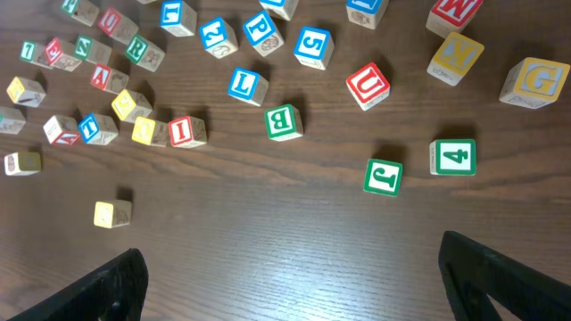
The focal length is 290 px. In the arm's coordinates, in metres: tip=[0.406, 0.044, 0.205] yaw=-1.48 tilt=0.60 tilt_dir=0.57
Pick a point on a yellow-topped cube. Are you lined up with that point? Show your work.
Yellow-topped cube: at (460, 50)
Spot straight below the gripper: (346, 213)
Gap right in the image ~ 0.102 m
Gap up in the image ~ 0.142 m
Image right, in the arm's axes = (cos(yaw), sin(yaw)) = (cos(-1.48), sin(-1.48)) = (0.091, -0.996)
Image up, in the arm's axes = (-sin(yaw), cos(yaw)) = (0.996, 0.091)
Move = gap right * image right + gap up * image up = 0.102 * (0.091, -0.996) + 0.142 * (0.996, 0.091) = (0.151, -0.089) m
New position = tip + move = (0.406, 0.044) + (0.151, -0.089) = (0.557, -0.045) m
Distance to move = sqrt(0.151**2 + (-0.089)**2) = 0.175 m
Lined up (within 0.02 m)? 0.175 >= 0.02, so no
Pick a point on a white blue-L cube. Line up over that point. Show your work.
White blue-L cube: at (262, 34)
Spot straight below the gripper: (346, 213)
Gap right in the image ~ -0.079 m
Gap up in the image ~ 0.187 m
Image right, in the arm's axes = (cos(yaw), sin(yaw)) = (cos(-1.48), sin(-1.48)) = (0.091, -0.996)
Image up, in the arm's axes = (-sin(yaw), cos(yaw)) = (0.996, 0.091)
Move = gap right * image right + gap up * image up = -0.079 * (0.091, -0.996) + 0.187 * (0.996, 0.091) = (0.179, 0.096) m
New position = tip + move = (0.406, 0.044) + (0.179, 0.096) = (0.585, 0.140) m
Distance to move = sqrt(0.179**2 + 0.096**2) = 0.203 m
Already lined up (within 0.02 m)? 0.203 >= 0.02, so no
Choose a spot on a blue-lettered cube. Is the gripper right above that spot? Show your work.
Blue-lettered cube: at (248, 86)
Spot straight below the gripper: (346, 213)
Gap right in the image ~ -0.096 m
Gap up in the image ~ 0.133 m
Image right, in the arm's axes = (cos(yaw), sin(yaw)) = (cos(-1.48), sin(-1.48)) = (0.091, -0.996)
Image up, in the arm's axes = (-sin(yaw), cos(yaw)) = (0.996, 0.091)
Move = gap right * image right + gap up * image up = -0.096 * (0.091, -0.996) + 0.133 * (0.996, 0.091) = (0.124, 0.108) m
New position = tip + move = (0.406, 0.044) + (0.124, 0.108) = (0.530, 0.152) m
Distance to move = sqrt(0.124**2 + 0.108**2) = 0.164 m
Lined up (within 0.02 m)? 0.164 >= 0.02, so no
